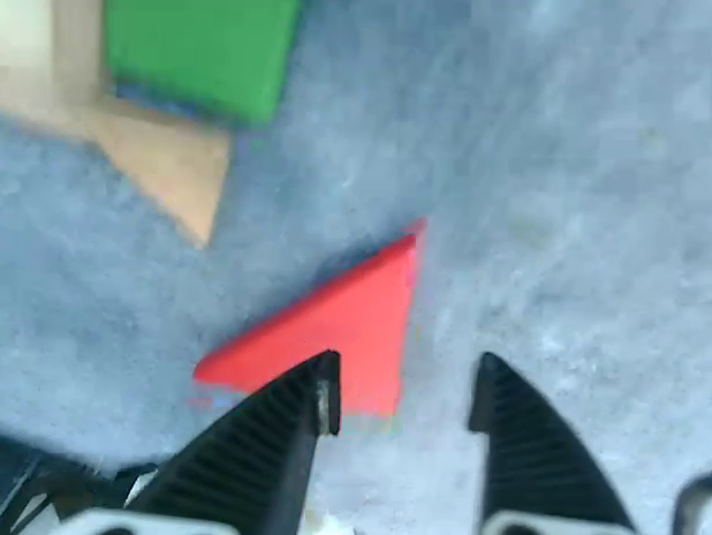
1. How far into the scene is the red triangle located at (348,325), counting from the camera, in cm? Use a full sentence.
In this image, the depth of the red triangle located at (348,325) is roughly 15.2 cm.
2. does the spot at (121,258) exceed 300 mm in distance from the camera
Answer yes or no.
no
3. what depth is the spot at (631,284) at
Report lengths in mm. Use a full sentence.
The range from the camera to the spot at (631,284) is 130 mm.
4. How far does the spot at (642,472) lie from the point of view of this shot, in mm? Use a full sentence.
From the lens, the spot at (642,472) is about 173 mm away.
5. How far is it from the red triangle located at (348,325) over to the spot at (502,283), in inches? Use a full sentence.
The distance of the red triangle located at (348,325) from the spot at (502,283) is about 1.8 in.
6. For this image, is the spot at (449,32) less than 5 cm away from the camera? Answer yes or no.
no
